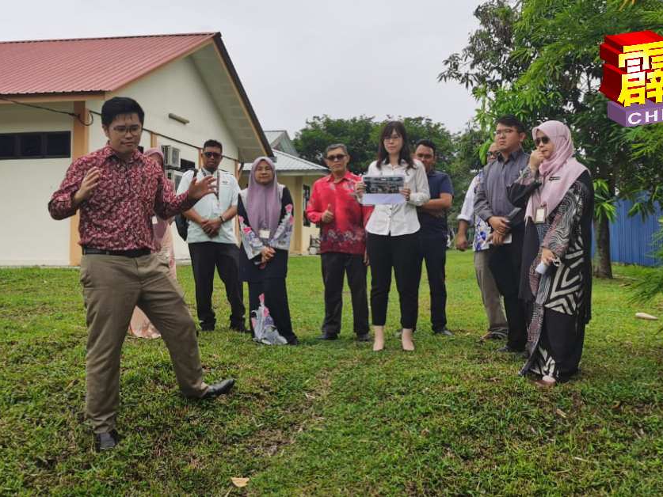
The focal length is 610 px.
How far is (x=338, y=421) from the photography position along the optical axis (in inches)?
150

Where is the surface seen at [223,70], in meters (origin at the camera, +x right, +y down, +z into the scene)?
(-2.87, -4.77, 16.36)

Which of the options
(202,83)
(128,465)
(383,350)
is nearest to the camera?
(128,465)

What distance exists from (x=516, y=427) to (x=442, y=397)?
0.51 m

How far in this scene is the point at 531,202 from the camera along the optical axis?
422 centimetres

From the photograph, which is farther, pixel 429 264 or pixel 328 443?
pixel 429 264

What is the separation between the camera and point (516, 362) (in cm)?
454

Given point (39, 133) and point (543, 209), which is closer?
point (543, 209)

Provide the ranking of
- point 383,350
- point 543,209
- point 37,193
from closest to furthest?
1. point 543,209
2. point 383,350
3. point 37,193

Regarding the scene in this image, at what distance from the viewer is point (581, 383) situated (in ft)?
12.8

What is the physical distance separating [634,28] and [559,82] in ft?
25.0

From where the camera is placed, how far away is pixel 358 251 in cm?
559

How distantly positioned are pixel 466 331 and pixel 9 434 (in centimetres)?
427

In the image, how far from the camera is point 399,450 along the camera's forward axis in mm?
3388

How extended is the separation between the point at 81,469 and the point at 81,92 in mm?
9972

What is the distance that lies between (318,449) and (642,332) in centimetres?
395

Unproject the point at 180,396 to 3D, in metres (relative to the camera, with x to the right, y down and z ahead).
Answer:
(-0.98, 0.96, 4.00)

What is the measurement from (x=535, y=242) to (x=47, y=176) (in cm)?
1113

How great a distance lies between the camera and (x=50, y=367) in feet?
14.5

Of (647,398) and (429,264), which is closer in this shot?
(647,398)

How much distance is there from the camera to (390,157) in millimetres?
5161

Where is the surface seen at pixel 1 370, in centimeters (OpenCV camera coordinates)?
(-233, 86, 437)

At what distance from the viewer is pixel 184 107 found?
15.8 metres
